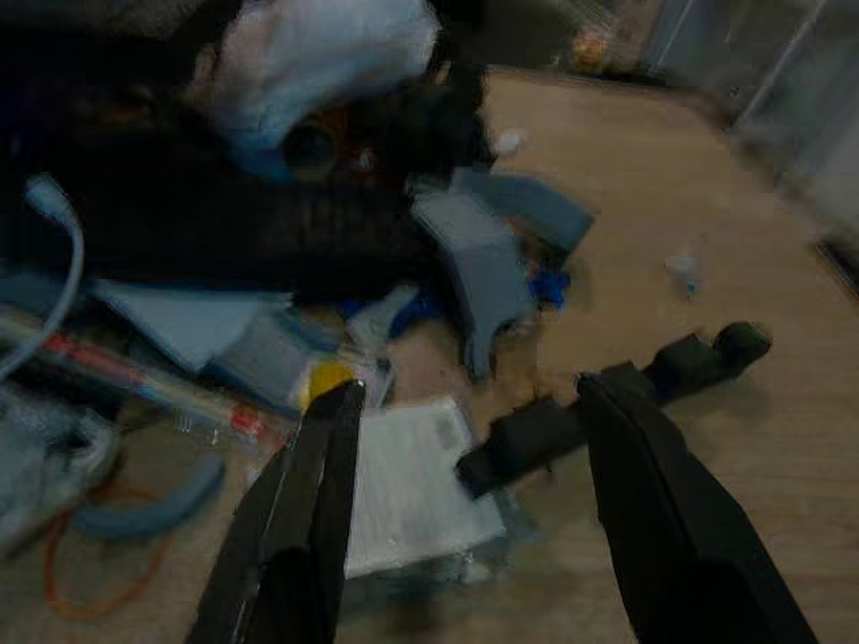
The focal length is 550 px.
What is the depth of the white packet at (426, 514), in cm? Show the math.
Real size ≈ 7.5 cm
Endpoints: (400, 407), (444, 587)
Apparent size = √((444 - 400)² + (587 - 407)²) = 185 px
Depth = focal length · real size / apparent size = 550 · 7.5 / 185 = 22.3 cm
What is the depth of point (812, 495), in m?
0.247
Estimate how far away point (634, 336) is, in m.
0.325
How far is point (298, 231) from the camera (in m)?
0.287
